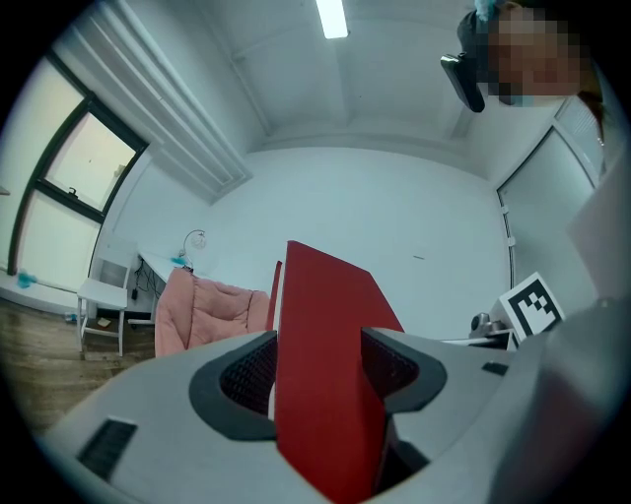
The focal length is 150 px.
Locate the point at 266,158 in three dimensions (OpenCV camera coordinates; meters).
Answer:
(-0.650, -1.206, 1.641)

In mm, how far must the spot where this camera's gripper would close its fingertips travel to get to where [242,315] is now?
878

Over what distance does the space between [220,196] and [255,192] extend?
1.928ft

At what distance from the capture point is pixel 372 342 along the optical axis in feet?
0.314

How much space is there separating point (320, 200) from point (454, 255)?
1.170 meters

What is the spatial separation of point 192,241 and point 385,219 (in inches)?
62.38

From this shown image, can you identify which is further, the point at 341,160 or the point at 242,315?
the point at 341,160

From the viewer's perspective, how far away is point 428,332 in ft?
2.619

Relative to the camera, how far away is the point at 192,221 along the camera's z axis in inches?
56.25

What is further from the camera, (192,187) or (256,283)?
(192,187)

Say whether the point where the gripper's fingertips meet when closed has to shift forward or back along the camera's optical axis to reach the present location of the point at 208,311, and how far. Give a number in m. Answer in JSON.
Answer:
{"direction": "forward", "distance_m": 0.515}

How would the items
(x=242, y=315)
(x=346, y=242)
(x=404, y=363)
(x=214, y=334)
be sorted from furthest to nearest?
(x=346, y=242)
(x=242, y=315)
(x=214, y=334)
(x=404, y=363)

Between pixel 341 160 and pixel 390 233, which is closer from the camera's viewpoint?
pixel 390 233

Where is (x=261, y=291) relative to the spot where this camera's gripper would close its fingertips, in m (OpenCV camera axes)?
(-0.410, 0.218, 0.897)

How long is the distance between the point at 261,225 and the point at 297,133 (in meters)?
1.627

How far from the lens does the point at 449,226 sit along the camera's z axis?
95.3 centimetres

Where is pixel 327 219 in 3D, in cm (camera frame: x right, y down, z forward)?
(7.9, -28.7, 119.4)

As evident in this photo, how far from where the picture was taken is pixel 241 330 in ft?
2.446

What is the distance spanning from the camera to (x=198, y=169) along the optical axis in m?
1.332

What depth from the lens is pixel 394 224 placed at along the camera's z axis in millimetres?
1058

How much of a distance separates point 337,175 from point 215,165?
1.476m

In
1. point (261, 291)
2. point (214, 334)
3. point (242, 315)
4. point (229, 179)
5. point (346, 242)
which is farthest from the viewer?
point (229, 179)

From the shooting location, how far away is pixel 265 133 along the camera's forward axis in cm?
194.4

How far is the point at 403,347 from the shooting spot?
0.070 meters

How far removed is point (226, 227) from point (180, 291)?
105.9 cm

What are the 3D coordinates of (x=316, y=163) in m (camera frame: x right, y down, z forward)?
(-0.012, -0.944, 1.414)

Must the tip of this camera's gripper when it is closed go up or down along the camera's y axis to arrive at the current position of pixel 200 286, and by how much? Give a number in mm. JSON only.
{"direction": "down", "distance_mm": 115}
